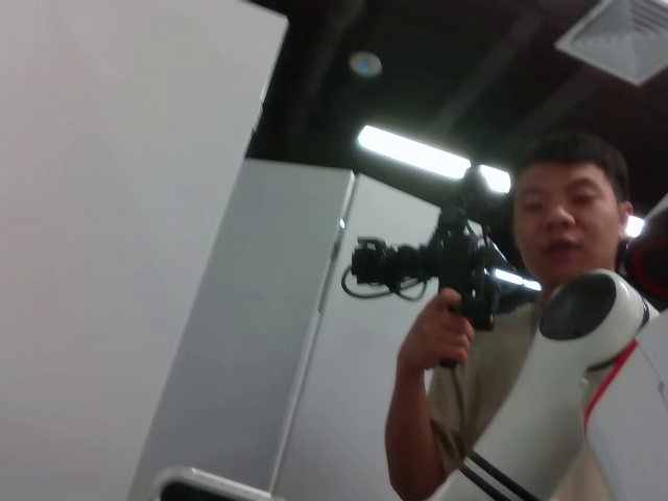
Quick one: depth of the spot at pixel (209, 381) in meters?
Answer: 1.32 m
Depth estimate for the spot at pixel (614, 422), please. Report lengths in meters.
Answer: 0.40 m
how far is the spot at pixel (209, 381) from the spot at pixel (603, 22) in real life
Report lengths in meters.
Answer: 2.33 m
Looking at this photo, is the spot at pixel (613, 163) or the spot at pixel (341, 189) farther from where the picture was taken?
Answer: the spot at pixel (341, 189)
Does the spot at pixel (603, 22) appear deeper in the image than the spot at pixel (280, 277)? Return a boolean.
Answer: true
What's the straight distance from the spot at pixel (280, 277) over to the spot at pixel (341, 189) in meters?
Answer: 0.26 m
Tell me if the spot at pixel (31, 364) is beyond 0.59 m from the camera. Return a boolean.
Answer: true
